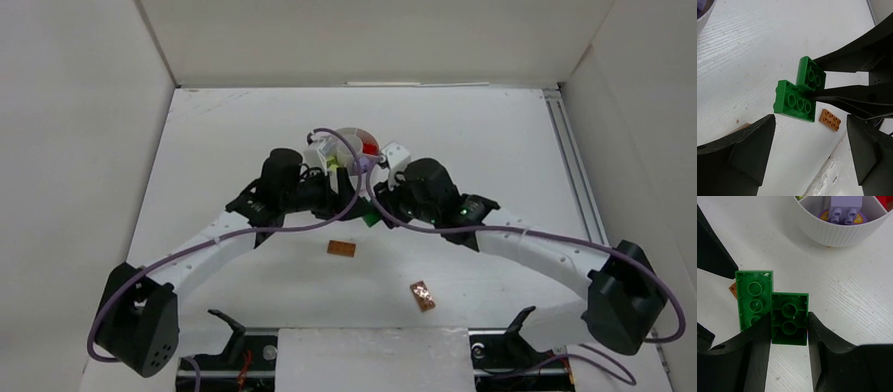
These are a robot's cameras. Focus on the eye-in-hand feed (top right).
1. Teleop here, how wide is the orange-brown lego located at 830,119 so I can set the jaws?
3.3 centimetres
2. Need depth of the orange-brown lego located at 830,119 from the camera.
38.4 centimetres
